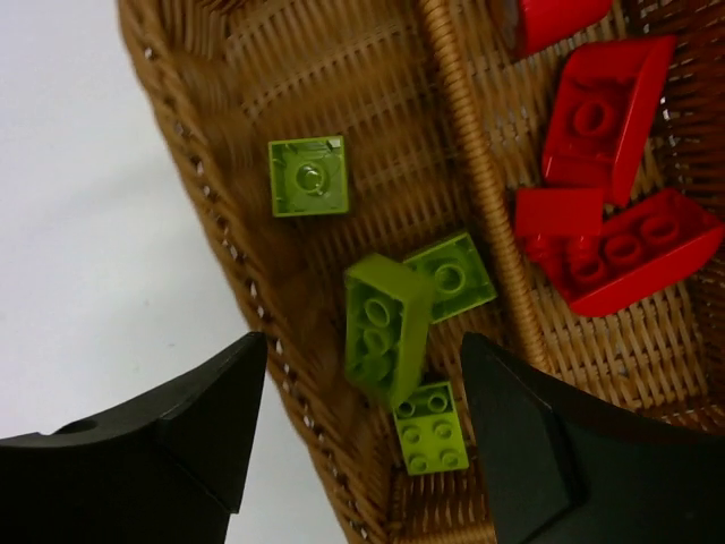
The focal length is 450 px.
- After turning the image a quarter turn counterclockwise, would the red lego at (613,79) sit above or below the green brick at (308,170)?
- Above
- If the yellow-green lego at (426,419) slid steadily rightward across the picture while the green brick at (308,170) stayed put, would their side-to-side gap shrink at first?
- No
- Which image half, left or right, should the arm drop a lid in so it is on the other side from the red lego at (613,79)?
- Left
